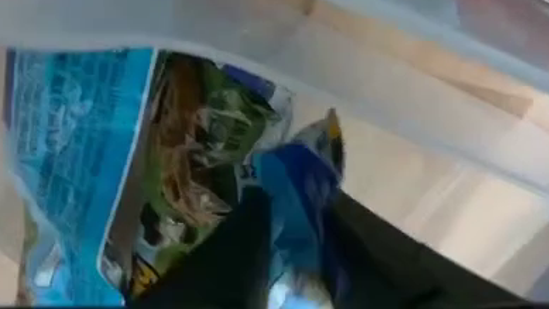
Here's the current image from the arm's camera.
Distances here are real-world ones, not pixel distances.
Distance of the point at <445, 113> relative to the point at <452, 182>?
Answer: ~28 millimeters
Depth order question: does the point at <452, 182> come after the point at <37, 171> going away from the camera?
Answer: Yes
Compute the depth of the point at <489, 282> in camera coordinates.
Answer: ~66 millimeters
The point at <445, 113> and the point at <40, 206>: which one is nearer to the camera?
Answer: The point at <40, 206>
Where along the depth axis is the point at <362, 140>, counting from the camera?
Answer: ~142 millimeters
